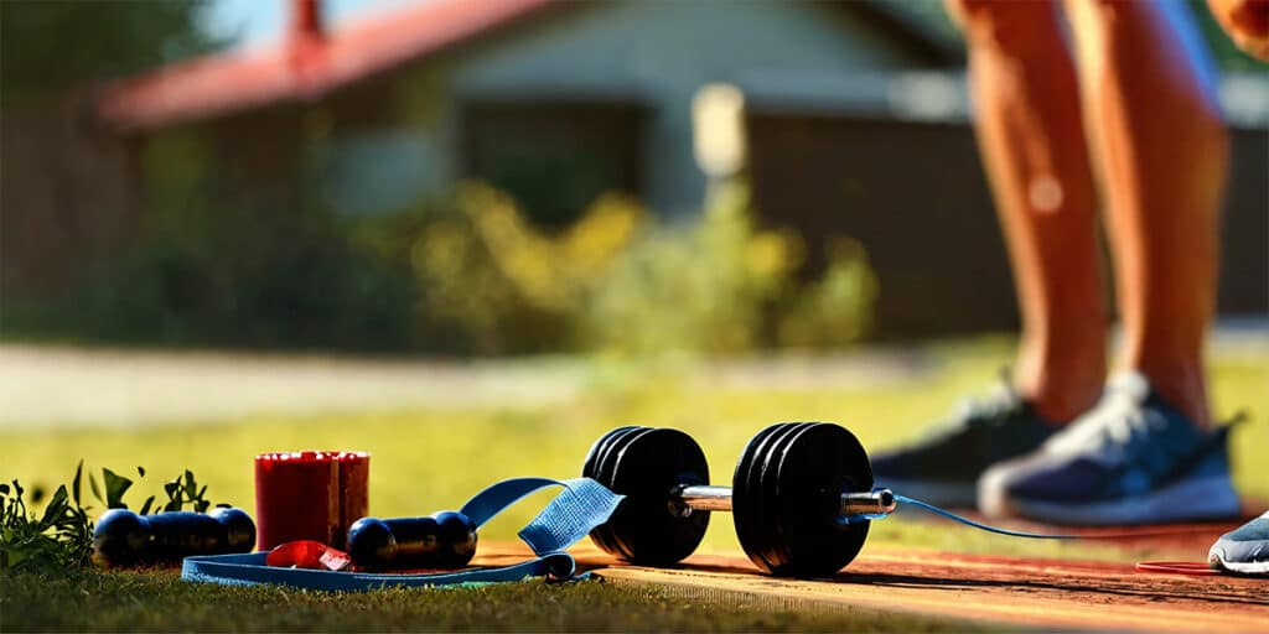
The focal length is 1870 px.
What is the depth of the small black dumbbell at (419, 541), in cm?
259.8
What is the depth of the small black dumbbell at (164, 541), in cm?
267.2
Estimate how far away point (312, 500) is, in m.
2.715
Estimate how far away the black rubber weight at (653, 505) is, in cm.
271.5
